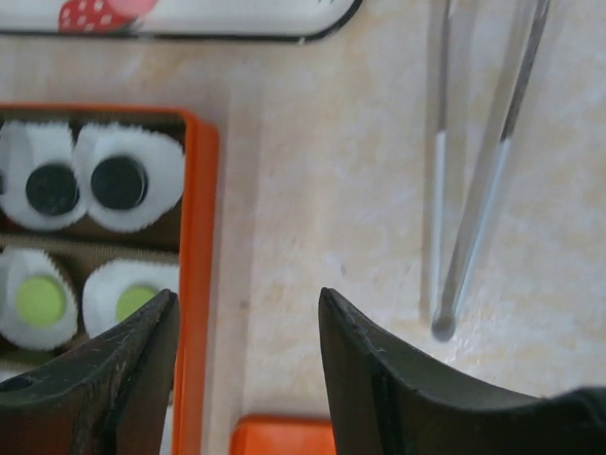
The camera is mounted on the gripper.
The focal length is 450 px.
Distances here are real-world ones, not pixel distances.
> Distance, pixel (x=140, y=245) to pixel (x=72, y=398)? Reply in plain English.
The segment joining pixel (x=140, y=245) and pixel (x=72, y=398) has a length of 307 mm.
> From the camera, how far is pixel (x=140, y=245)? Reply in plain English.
The distance between the lens and pixel (x=140, y=245) is 351 mm.
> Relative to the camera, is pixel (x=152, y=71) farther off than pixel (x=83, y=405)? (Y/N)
Y.
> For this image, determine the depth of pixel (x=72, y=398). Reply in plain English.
In camera coordinates, pixel (x=72, y=398) has a depth of 60 mm.
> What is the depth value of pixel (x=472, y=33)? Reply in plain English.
The estimated depth of pixel (x=472, y=33) from the camera is 328 mm.
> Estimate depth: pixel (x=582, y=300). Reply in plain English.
Pixel (x=582, y=300) sits 328 mm from the camera.
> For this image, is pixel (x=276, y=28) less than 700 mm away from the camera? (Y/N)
Y.
